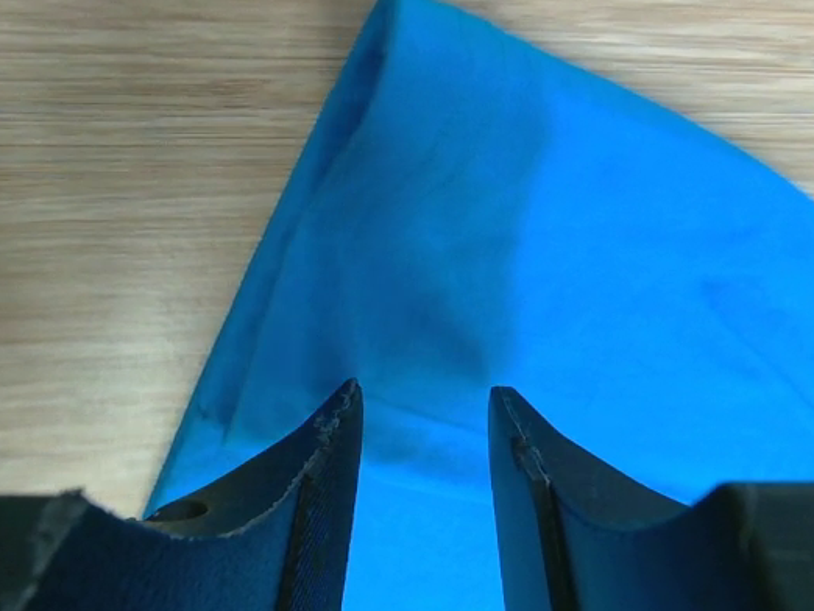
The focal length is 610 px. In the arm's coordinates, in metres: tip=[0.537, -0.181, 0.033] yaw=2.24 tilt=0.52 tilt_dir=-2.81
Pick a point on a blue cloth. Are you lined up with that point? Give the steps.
Blue cloth: pixel (495, 217)
Spot straight below the gripper: (422, 374)
Offset right in the picture ≈ 0.016 m
Offset up in the picture ≈ 0.041 m
Picture right, in the arm's axes = (cos(yaw), sin(yaw)) = (cos(2.24), sin(2.24)) = (-0.620, 0.784)
Picture up, in the arm's axes = (-sin(yaw), cos(yaw)) = (-0.784, -0.620)
Move = offset right * picture right + offset up * picture up = 0.016 * (-0.620, 0.784) + 0.041 * (-0.784, -0.620) = (-0.042, -0.013) m
Target = tip + move = (0.537, -0.181) + (-0.042, -0.013) = (0.495, -0.194) m
Distance to move = sqrt((-0.042)^2 + (-0.013)^2) = 0.044 m
Lined up (within 0.02 m)? 0.044 >= 0.02, so no
